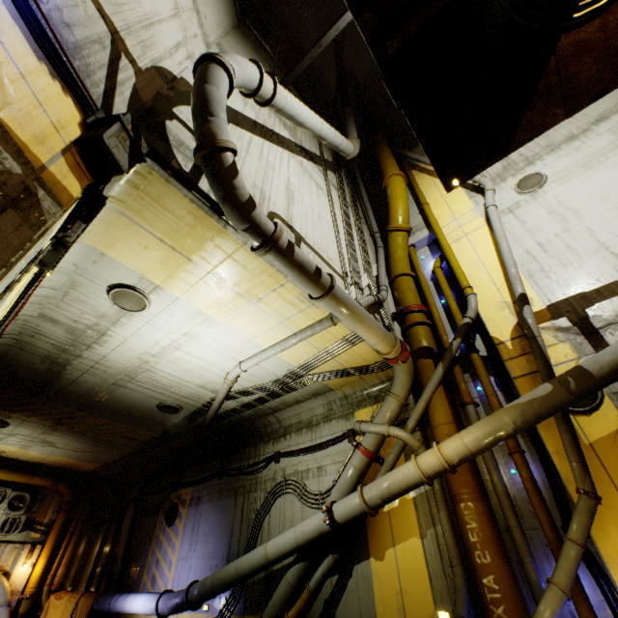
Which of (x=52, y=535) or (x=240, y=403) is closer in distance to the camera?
(x=240, y=403)

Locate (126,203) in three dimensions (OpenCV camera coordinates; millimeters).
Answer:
(-2947, -1703, 4977)

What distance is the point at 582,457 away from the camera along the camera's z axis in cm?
541

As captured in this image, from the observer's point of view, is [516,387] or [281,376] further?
[281,376]

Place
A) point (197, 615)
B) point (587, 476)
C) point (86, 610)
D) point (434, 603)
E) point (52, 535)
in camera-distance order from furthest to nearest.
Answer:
1. point (52, 535)
2. point (86, 610)
3. point (197, 615)
4. point (434, 603)
5. point (587, 476)

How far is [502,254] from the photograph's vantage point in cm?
827

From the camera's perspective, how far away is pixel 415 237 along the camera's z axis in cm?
1158

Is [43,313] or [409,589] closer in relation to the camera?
[409,589]

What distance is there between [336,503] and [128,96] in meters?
8.51

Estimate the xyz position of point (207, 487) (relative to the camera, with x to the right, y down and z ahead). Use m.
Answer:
(-3.97, 6.94, 12.04)

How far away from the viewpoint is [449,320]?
9.39 m

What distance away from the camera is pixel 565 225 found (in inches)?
319

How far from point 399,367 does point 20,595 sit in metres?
18.2

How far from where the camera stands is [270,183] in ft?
23.5

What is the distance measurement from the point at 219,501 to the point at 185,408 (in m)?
3.68

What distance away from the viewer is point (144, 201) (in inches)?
196

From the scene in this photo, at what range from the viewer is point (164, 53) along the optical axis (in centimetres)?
546

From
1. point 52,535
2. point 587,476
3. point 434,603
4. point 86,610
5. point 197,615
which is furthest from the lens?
point 52,535

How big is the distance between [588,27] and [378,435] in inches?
321

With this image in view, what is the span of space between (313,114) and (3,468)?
63.7 ft

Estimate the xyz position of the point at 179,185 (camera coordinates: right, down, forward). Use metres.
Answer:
(-2.01, -1.91, 4.79)

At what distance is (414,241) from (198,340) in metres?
8.35

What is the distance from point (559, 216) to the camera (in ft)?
27.3
